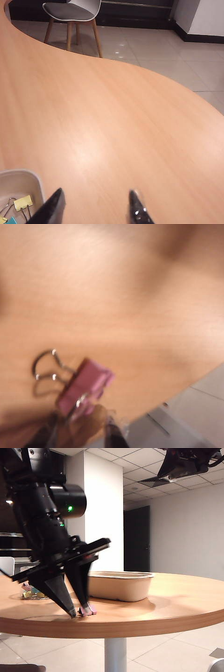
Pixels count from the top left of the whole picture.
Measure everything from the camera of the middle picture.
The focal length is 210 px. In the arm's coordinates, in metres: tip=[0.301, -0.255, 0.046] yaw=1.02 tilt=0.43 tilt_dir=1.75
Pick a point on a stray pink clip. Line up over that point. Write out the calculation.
Stray pink clip: pixel (85, 385)
Spot straight below the gripper: (75, 409)
Gap right in the image: about 0.003 m
Gap up in the image: about 0.014 m
Image right, in the arm's axes = (cos(yaw), sin(yaw)) = (cos(1.02), sin(1.02)) = (0.523, 0.852)
Image up, in the arm's axes = (-sin(yaw), cos(yaw)) = (-0.852, 0.523)
Move = gap right * image right + gap up * image up = 0.003 * (0.523, 0.852) + 0.014 * (-0.852, 0.523) = (-0.010, 0.010) m
New position = tip + move = (0.301, -0.255) + (-0.010, 0.010) = (0.291, -0.245) m
Length of the move = sqrt((-0.010)^2 + 0.010^2) = 0.014 m
Lined up to begin with (within 0.02 m)? 0.014 < 0.02, so yes
